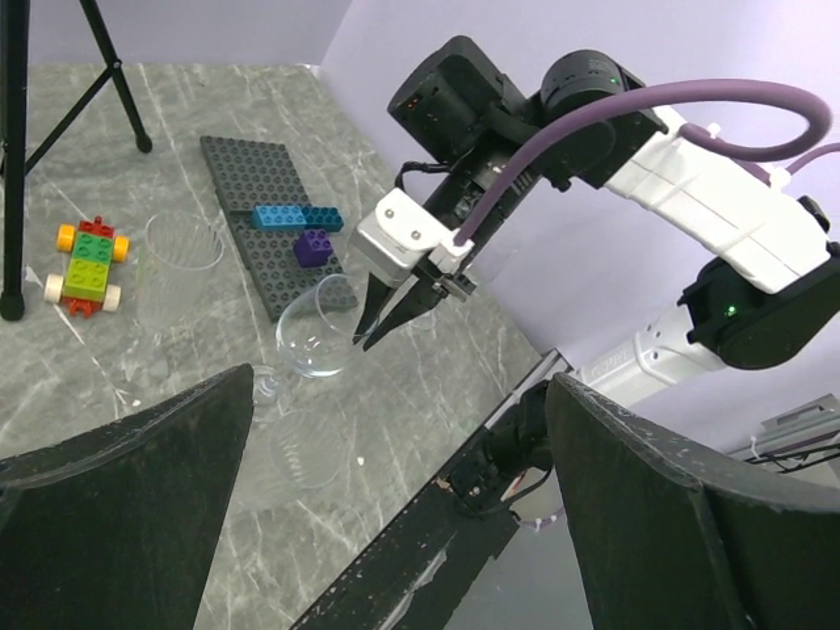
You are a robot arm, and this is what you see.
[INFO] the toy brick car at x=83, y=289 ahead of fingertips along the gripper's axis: 0.236 m
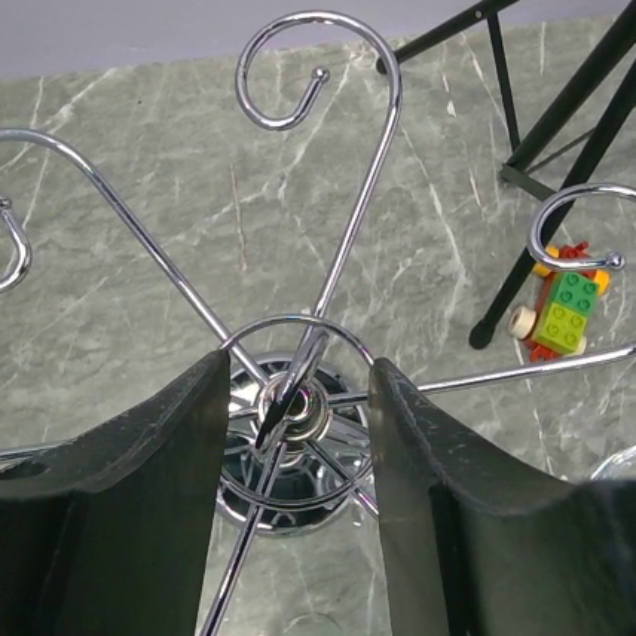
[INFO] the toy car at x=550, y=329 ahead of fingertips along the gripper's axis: 0.200 m
